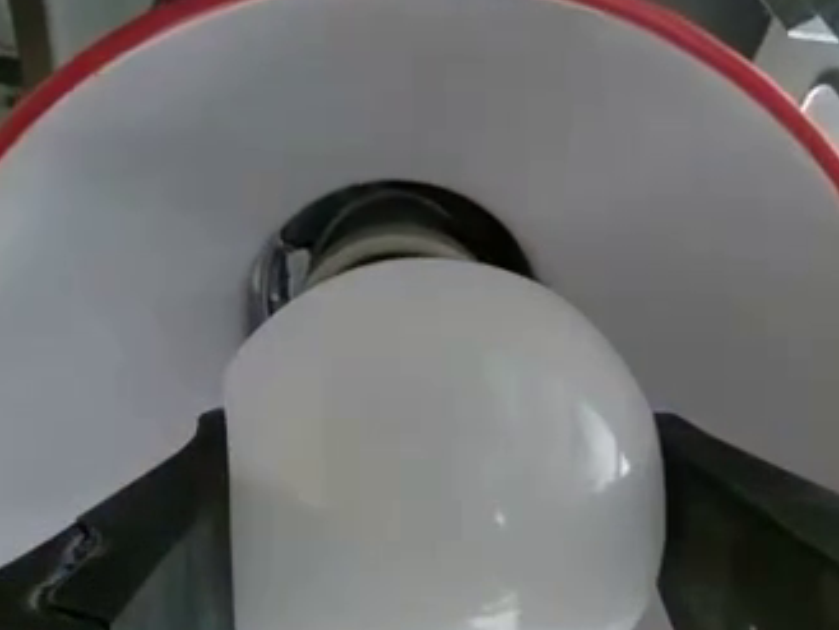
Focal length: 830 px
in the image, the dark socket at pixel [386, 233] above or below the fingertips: above
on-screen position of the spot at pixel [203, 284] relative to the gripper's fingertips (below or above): above
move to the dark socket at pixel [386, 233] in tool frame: 0.009 metres left, 0.025 metres up, 0.016 metres forward
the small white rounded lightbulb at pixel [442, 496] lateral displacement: 0.004 metres left
